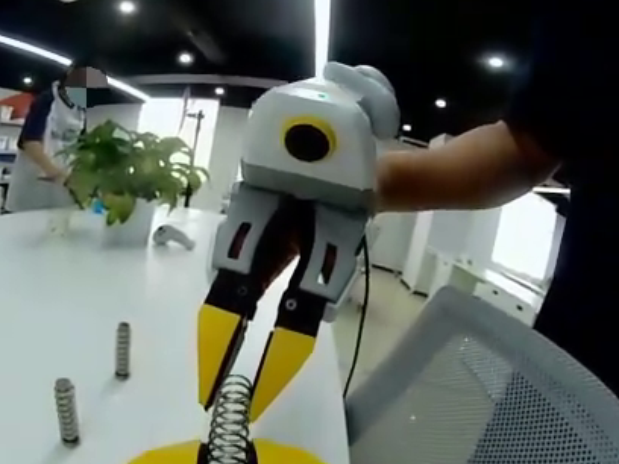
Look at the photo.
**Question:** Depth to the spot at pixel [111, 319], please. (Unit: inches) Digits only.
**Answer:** 13.5

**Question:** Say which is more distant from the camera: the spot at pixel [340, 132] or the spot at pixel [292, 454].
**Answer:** spot at pixel [340, 132]

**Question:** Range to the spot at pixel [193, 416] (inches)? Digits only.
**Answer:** 8.8

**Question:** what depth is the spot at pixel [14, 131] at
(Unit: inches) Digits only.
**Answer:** 125.9

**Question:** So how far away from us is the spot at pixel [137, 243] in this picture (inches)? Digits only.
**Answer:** 29.9

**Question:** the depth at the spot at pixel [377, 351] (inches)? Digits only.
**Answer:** 95.2

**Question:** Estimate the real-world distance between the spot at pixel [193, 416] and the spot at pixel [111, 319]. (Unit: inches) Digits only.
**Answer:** 8.0

